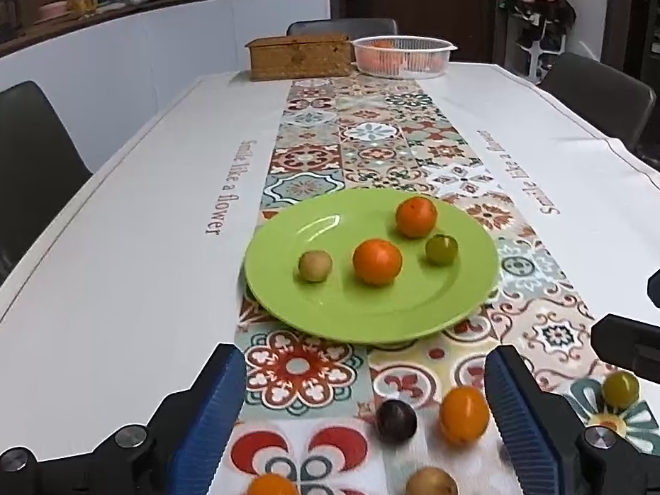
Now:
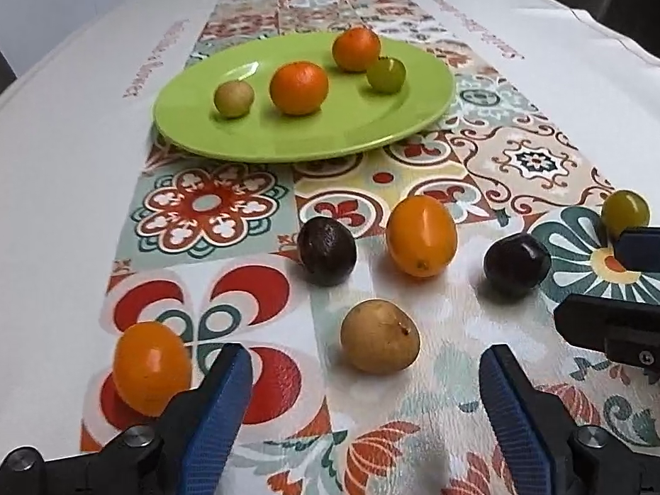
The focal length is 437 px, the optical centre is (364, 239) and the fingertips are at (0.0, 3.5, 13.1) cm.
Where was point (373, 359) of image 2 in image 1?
out of view
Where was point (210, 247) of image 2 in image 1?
[305, 407]
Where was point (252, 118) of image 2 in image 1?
[330, 286]
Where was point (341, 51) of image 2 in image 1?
[403, 220]
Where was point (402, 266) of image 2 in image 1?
[449, 437]
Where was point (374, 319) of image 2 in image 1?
[430, 481]
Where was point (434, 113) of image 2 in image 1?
[480, 297]
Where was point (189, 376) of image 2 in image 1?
out of view
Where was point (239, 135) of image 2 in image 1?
[321, 307]
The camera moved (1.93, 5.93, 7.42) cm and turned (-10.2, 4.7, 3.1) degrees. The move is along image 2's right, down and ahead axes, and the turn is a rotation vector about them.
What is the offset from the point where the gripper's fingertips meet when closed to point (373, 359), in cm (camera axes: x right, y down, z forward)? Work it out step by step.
In image 1: out of view, so can't triangulate
Depth ≈ 14.4 cm
Right of the camera = (x - centre x) * depth / focal length = (373 - 364) * 14.4 / 437 = 0.3 cm
Down from the camera = (y - centre y) * depth / focal length = (359 - 239) * 14.4 / 437 = 4.0 cm
From the fingertips = (right, down, depth) - fingertips = (0.3, 4.0, 14.4) - (0.0, 3.5, 13.1) = (0.3, 0.5, 1.3) cm
Between the fingers? maybe
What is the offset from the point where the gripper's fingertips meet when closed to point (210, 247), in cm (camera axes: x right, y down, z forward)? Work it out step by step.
In image 1: (305, 407)
Lens distortion: too large to triangulate
Depth ≈ 20.7 cm
Right of the camera ≈ -7.6 cm
Down from the camera ≈ 0.4 cm
From the fingertips = (right, down, depth) - fingertips = (-7.6, 0.4, 20.7) - (0.0, 3.5, 13.1) = (-7.6, -3.1, 7.6) cm
Between the fingers? no
